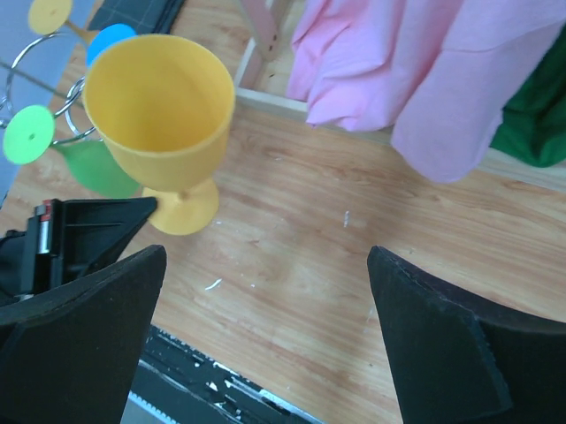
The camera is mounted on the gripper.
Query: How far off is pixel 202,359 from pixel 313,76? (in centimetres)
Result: 51 cm
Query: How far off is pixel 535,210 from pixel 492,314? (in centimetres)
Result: 50 cm
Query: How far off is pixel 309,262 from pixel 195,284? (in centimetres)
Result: 21 cm
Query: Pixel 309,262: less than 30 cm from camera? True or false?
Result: False
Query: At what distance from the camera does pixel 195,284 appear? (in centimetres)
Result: 60 cm
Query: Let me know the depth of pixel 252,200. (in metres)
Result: 0.60 m
